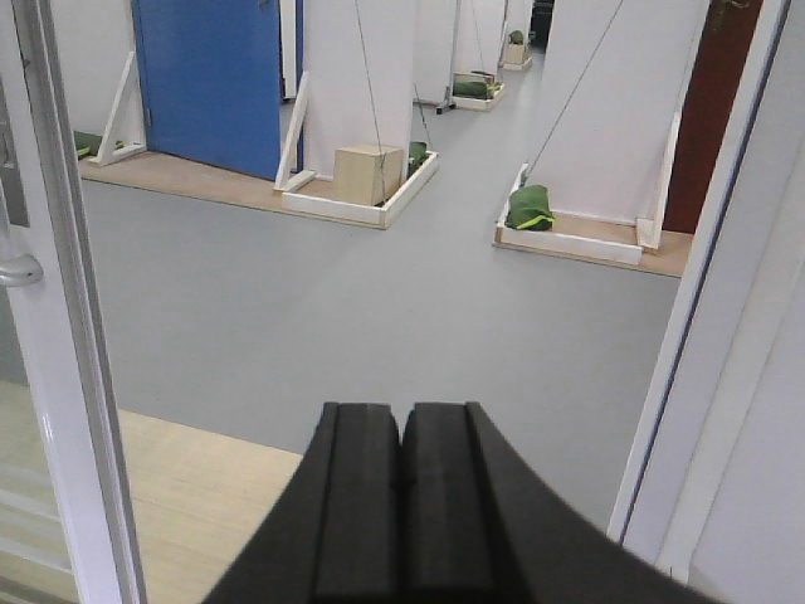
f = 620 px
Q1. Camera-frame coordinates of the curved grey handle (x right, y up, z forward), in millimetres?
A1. (-394, 7, 660)

